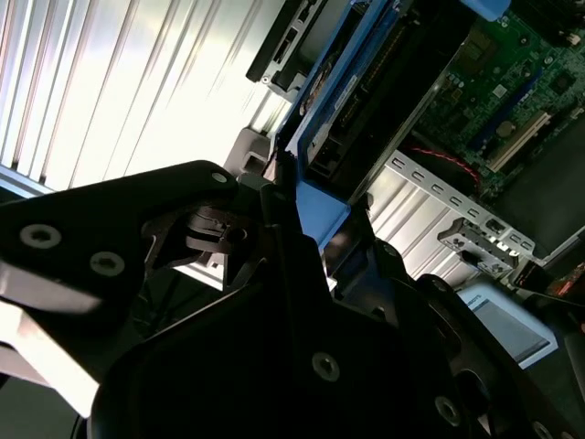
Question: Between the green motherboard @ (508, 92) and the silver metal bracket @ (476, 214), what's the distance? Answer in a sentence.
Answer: The real-world distance between the green motherboard @ (508, 92) and the silver metal bracket @ (476, 214) is approximately 19.5 cm.

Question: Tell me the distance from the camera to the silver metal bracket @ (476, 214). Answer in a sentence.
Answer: The camera sees the silver metal bracket @ (476, 214) at a depth of 32.5 cm.

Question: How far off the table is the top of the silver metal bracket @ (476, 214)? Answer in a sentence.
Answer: Measured up from the table, the highest point of the silver metal bracket @ (476, 214) is at 17.4 cm.

